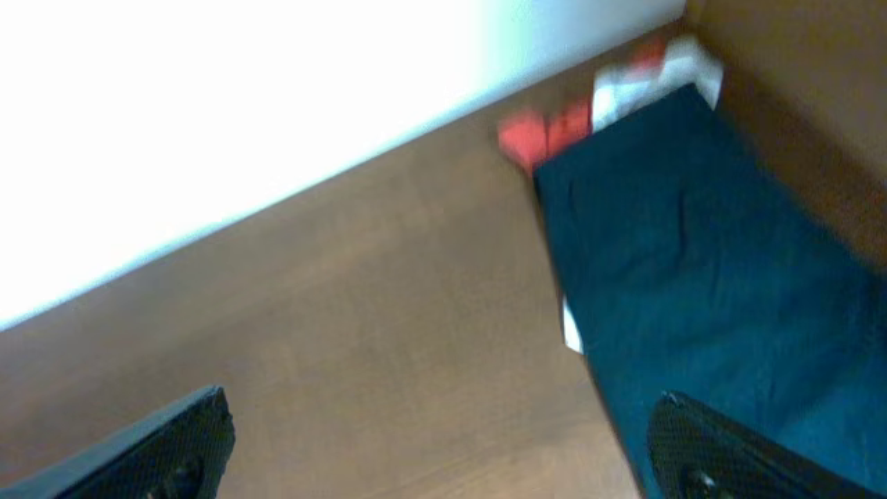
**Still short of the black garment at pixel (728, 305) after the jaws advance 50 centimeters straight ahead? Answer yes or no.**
no

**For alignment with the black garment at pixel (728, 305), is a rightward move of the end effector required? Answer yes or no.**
yes

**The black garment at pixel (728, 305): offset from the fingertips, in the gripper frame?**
28.0 centimeters right / 16.1 centimeters down / 30.3 centimeters forward

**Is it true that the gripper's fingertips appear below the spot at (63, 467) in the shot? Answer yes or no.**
no

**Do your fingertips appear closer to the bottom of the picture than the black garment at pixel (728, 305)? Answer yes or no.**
yes

